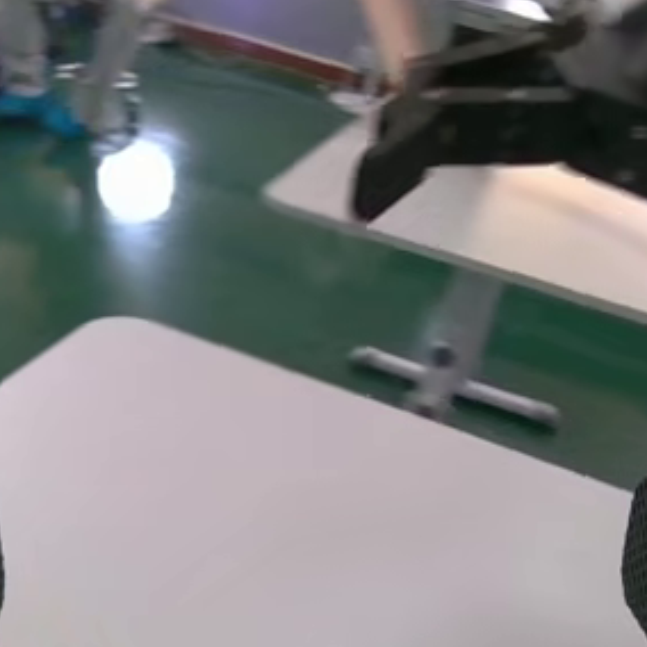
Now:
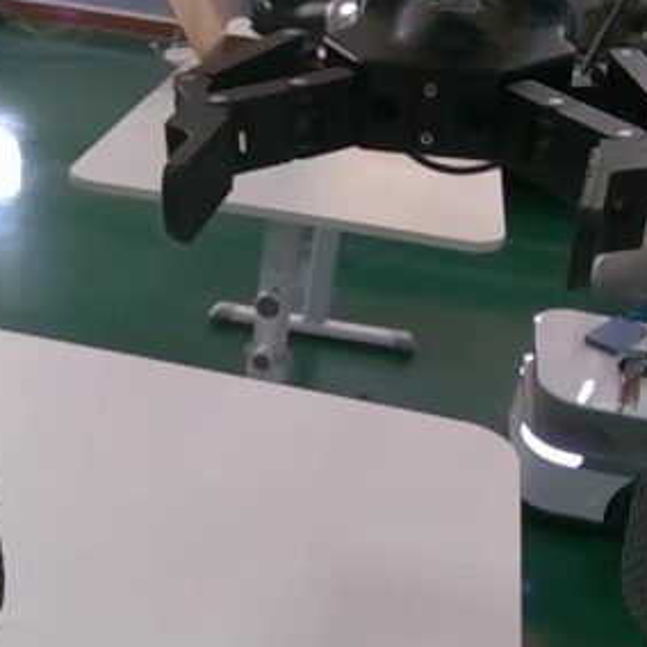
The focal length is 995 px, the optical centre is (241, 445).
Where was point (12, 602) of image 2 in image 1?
[196, 618]
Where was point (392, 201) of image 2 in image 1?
[587, 268]
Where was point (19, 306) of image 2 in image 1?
[163, 321]
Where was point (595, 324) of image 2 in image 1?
out of view
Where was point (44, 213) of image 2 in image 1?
[192, 235]
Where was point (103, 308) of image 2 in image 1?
[245, 336]
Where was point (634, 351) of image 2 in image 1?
out of view
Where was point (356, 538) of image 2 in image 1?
[556, 612]
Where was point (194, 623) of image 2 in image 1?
out of view
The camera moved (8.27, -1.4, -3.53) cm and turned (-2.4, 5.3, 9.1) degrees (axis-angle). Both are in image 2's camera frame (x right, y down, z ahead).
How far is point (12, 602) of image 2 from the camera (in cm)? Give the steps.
Same point in image 1: (196, 618)
Lens distortion: small
Corrected for the turn = (196, 618) rotated by (2.4, -5.3, -9.1) degrees = (129, 589)
Parallax in x = 129 - 12 = 117 px
Pixels from centre = 129 - 241 = -112 px
Depth = (focal length × move right - pixels from centre × move ahead) / parallax = (995 × 8.27 - (-112) × (-3.53)) / 117 = (8228.65 - 395.36) / 117 = 7833.29 / 117 = 67.0 cm
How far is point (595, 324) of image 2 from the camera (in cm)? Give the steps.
Same point in image 1: out of view, so can't triangulate
Estimated depth ≈ 213.7 cm
